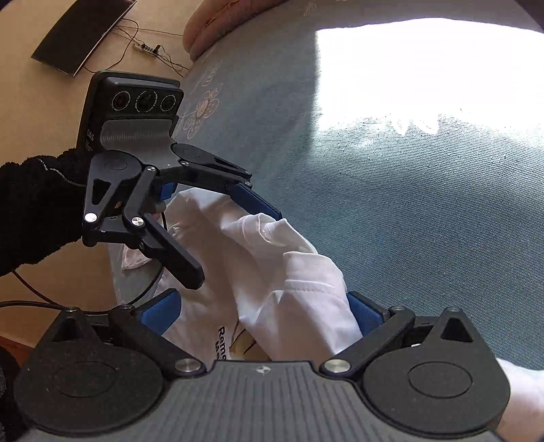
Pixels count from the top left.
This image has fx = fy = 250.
Find the depth of the spot at pixel [390, 104].
1) 190 millimeters
2) 835 millimeters
3) 399 millimeters
4) 1747 millimeters
1)

From the camera, how far is the spot at pixel [356, 105]?
1) 220 millimeters
2) 442 millimeters
3) 887 millimeters
1)

What's the z-distance of the spot at pixel [344, 176] from the camera?
1) 449 millimeters
2) 207 millimeters
3) 971 millimeters
4) 2099 millimeters
2)

How far do you reckon the spot at pixel [344, 176] is from the spot at pixel [168, 402]?
1) 206 millimeters
2) 343 millimeters
3) 124 millimeters
1)

How much farther away does the spot at pixel [236, 105] sit than the spot at pixel [168, 402]?
1) 377 millimeters
2) 104 millimeters
3) 160 millimeters
4) 246 millimeters
1)

Find the depth of the spot at pixel [121, 172].
1) 157 millimeters
2) 344 millimeters
1)

